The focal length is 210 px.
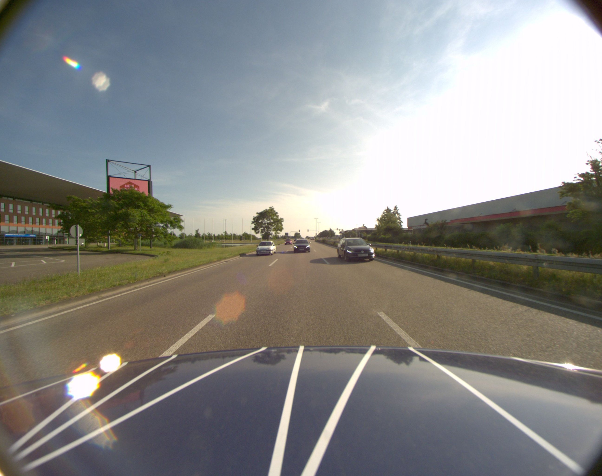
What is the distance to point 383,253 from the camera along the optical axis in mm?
14269

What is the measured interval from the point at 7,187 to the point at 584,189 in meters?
133

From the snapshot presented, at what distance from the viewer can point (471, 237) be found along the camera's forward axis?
3573cm

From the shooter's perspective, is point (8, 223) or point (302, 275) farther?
point (8, 223)

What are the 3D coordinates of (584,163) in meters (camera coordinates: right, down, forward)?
(27.60, -7.46, 20.63)

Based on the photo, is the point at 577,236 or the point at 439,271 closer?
the point at 439,271

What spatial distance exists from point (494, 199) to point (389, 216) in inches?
1394

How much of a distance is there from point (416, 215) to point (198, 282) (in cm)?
7731

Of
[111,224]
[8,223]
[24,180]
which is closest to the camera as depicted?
[111,224]

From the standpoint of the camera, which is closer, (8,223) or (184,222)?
(184,222)

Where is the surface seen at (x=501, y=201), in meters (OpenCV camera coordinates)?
(38.56, -7.47, 40.97)

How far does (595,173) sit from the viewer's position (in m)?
20.5

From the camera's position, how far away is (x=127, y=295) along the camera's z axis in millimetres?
6838

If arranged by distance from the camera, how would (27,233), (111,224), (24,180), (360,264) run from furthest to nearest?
(27,233) → (24,180) → (111,224) → (360,264)

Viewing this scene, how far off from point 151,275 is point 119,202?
2502cm

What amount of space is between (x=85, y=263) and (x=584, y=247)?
46388mm

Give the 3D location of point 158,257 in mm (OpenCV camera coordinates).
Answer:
(-13404, 1609, 19796)

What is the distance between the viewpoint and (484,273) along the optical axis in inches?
271

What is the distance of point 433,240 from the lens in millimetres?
46670

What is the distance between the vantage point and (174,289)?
7.52 m

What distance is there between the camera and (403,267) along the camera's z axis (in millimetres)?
10606

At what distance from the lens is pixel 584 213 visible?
71.0 feet

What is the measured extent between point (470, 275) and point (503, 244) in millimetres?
32495
